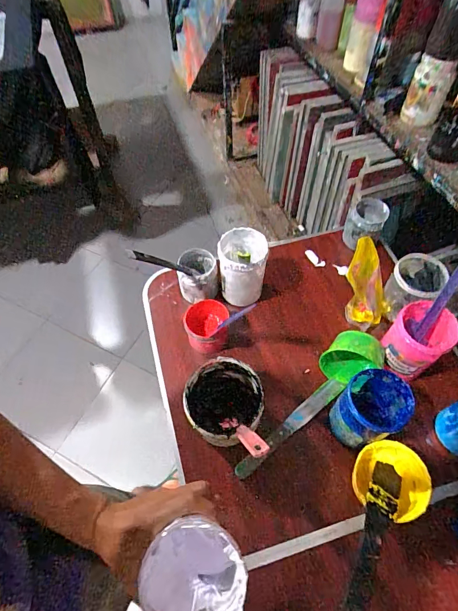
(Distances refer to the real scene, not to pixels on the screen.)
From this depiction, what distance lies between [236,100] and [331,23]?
3.108 ft

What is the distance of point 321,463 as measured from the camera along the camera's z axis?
643 millimetres

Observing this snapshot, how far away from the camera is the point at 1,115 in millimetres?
1039

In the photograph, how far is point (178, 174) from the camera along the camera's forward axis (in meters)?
2.010

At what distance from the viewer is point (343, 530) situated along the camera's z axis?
0.583 m

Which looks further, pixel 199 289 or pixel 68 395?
pixel 68 395

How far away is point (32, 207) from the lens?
154.9 cm

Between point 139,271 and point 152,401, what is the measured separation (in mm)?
562

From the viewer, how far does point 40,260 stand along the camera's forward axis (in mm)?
1738

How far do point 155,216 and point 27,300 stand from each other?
0.790 meters

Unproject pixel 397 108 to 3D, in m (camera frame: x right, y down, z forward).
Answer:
(0.506, -0.591, 1.102)

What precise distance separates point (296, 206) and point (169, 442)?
3.905 ft

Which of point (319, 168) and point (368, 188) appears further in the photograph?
point (319, 168)

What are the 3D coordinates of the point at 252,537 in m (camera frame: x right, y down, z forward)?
(0.039, 0.386, 0.611)

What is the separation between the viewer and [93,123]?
5.429ft

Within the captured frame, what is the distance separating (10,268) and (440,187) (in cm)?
175.7

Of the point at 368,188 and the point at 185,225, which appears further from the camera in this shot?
the point at 185,225

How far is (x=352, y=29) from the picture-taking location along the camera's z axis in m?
1.162

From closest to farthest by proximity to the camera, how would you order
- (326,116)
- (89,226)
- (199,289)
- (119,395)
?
1. (199,289)
2. (326,116)
3. (119,395)
4. (89,226)

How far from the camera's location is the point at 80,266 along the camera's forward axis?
5.784 ft

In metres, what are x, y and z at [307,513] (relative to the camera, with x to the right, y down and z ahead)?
(0.131, 0.348, 0.613)

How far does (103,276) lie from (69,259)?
215 millimetres

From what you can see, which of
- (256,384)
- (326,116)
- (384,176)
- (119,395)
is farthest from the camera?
(119,395)
